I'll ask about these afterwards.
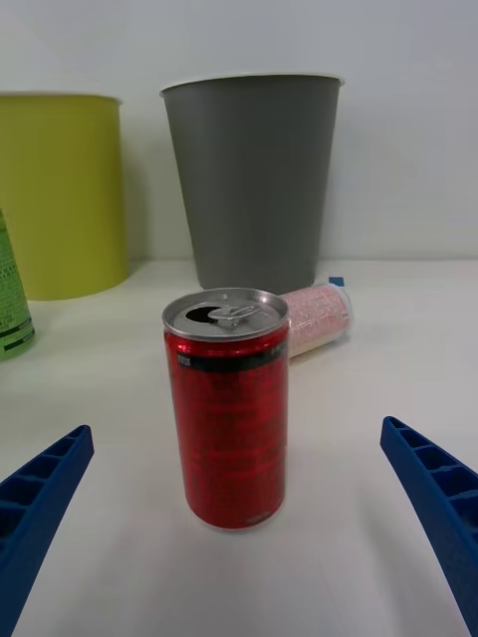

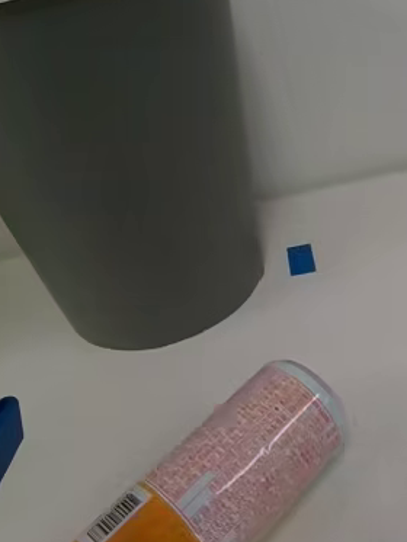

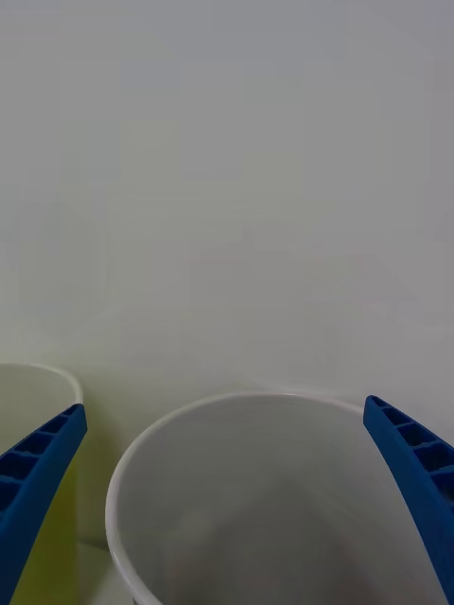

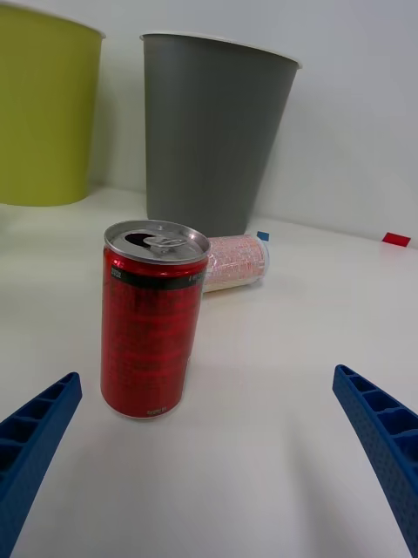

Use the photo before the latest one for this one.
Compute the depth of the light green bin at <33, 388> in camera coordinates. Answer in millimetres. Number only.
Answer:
337
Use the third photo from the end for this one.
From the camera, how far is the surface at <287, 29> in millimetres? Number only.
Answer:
435
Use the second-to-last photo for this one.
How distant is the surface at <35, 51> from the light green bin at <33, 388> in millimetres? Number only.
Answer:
281
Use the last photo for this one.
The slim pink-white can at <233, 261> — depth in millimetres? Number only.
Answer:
326
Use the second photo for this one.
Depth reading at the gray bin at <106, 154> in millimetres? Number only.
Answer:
301
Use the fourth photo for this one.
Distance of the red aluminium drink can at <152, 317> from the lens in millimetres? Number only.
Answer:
160
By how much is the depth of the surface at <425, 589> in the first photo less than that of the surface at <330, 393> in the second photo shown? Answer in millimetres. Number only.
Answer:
104
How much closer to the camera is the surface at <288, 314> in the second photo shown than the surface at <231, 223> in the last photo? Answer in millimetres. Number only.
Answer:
101
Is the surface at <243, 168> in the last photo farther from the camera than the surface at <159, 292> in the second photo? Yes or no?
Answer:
yes
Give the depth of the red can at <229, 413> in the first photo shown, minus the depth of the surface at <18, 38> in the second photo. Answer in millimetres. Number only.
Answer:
-105
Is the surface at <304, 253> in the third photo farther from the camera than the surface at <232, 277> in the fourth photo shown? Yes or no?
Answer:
no
